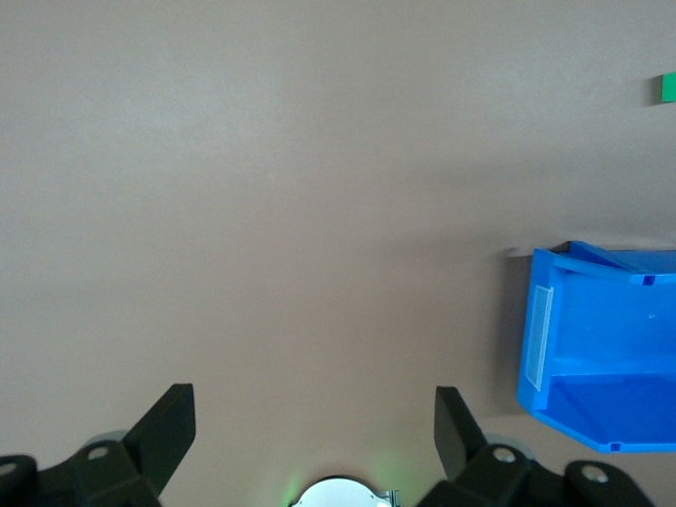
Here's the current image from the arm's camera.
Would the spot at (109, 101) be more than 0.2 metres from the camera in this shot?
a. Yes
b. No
a
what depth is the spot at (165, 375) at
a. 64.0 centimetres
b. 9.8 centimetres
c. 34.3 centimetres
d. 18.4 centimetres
a
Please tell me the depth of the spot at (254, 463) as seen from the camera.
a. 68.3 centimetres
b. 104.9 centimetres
a
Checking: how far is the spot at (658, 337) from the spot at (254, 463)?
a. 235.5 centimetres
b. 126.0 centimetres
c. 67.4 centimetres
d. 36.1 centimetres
c
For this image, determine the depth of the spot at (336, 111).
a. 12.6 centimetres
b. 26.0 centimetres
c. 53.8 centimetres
c
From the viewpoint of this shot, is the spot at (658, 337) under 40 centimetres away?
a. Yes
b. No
b
